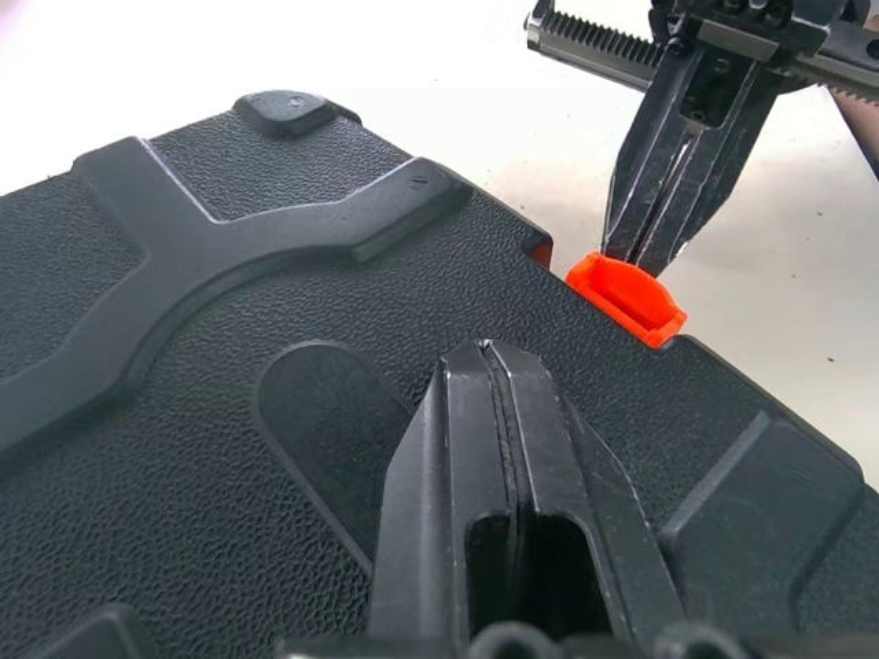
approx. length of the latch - 0.028 metres
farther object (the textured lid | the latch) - the latch
